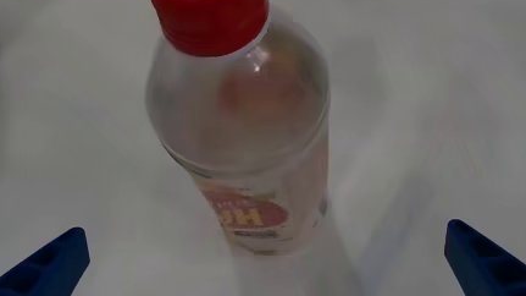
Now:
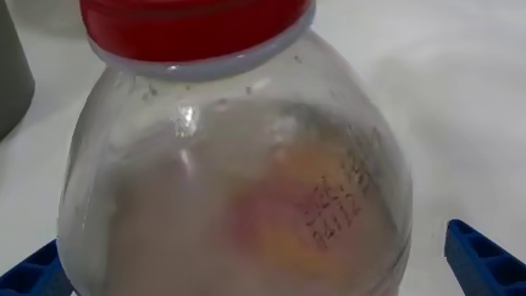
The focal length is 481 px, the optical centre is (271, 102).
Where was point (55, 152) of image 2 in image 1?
[42, 64]
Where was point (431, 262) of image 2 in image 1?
[352, 87]
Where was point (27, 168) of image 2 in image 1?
[24, 82]
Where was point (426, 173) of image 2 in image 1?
[342, 21]
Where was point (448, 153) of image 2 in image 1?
[357, 2]
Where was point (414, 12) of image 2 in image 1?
out of view
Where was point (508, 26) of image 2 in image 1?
out of view
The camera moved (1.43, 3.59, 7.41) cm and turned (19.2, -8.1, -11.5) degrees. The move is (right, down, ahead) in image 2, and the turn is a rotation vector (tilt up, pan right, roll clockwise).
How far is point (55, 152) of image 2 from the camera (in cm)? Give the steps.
Match in image 1: (42, 64)
Lens distortion: small
Without the rotation = (42, 64) rotated by (-19.2, 8.1, 11.5) degrees = (114, 187)
Disparity in x = 114 - 55 = 59 px
Pixels from centre = 114 - 271 = -157 px
Depth = (focal length * move right - pixels from centre * move ahead) / disparity = (481 * 1.43 - (-157) * 7.41) / 59 = (687.83 - (-1163.37)) / 59 = 1851.2 / 59 = 31.4 cm
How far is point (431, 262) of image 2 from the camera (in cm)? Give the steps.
Match in image 1: (352, 87)
Lens distortion: small
Without the rotation = (352, 87) rotated by (-19.2, 8.1, 11.5) degrees = (415, 280)
Disparity in y = 280 - 262 = 18 px
Pixels from centre = 280 - 102 = 178 px
Depth = (focal length * move down - pixels from centre * move ahead) / disparity = (481 * 3.59 - 178 * 7.41) / 18 = (1726.79 - 1318.98) / 18 = 407.81 / 18 = 22.7 cm
